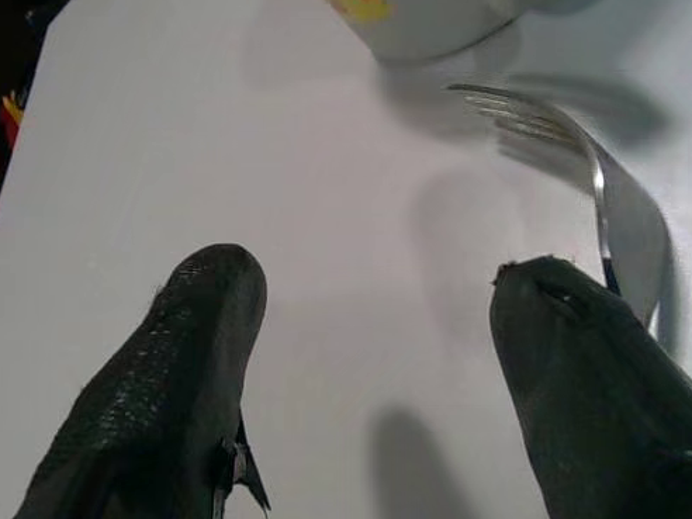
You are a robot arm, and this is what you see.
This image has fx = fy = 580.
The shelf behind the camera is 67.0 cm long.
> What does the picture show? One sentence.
Two dark gripper fingers reach over a white surface with a metal fork on the right and part of a white object with a yellow mark at the top.
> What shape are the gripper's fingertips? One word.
Rounded
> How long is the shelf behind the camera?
The shelf behind the camera is 67.0 cm long.
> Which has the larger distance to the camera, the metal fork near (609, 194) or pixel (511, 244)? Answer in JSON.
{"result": "pixel (511, 244)"}
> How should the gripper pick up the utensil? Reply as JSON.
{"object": "fork", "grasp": "by the handle", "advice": "close gently and avoid the tines"}
